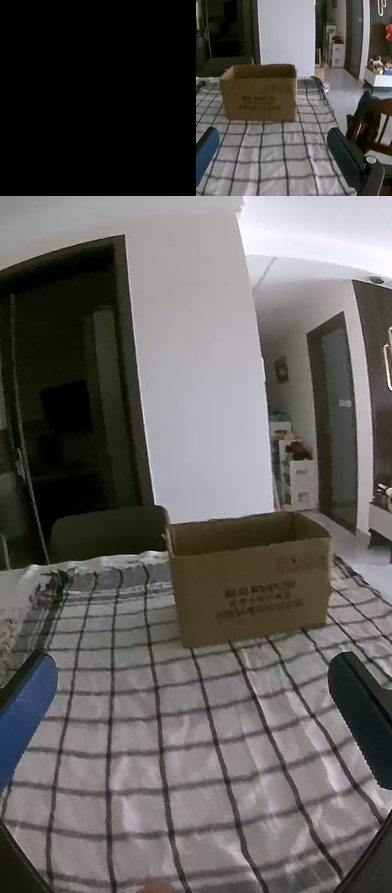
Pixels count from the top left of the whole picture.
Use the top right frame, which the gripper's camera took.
When the checked cloth at column 261, row 160 and the cardboard box at column 259, row 98 are compared by distance to the camera, the closer is the checked cloth.
Taking depth into account, the checked cloth at column 261, row 160 and the cardboard box at column 259, row 98 are 18.2 centimeters apart.
Side to side, the width of the cardboard box at column 259, row 98 is about 22.9 centimeters.
